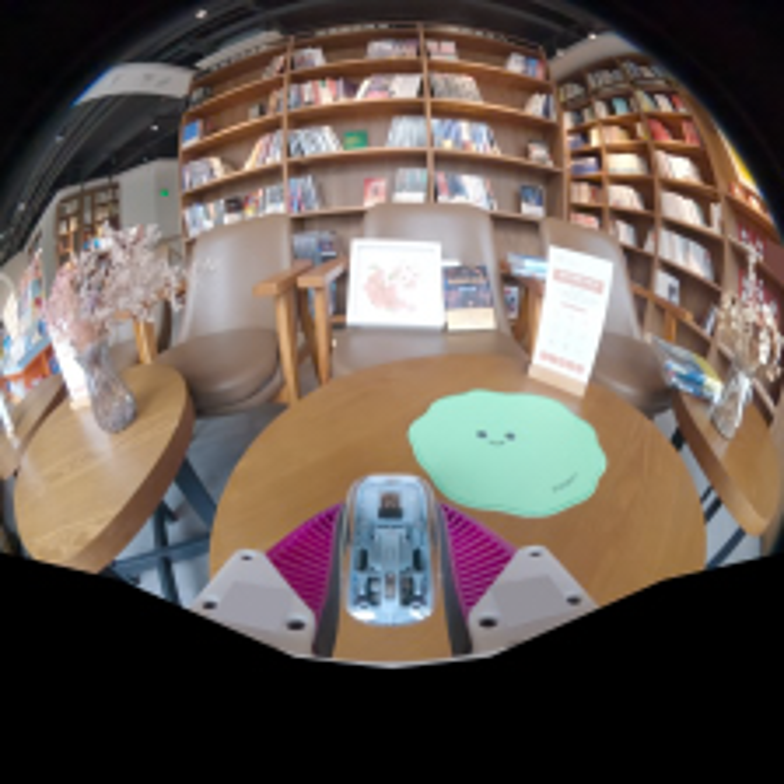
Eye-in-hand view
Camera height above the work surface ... 9.7 inches.
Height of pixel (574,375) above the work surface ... 1.0 inches.
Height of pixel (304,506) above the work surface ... 0.0 inches.
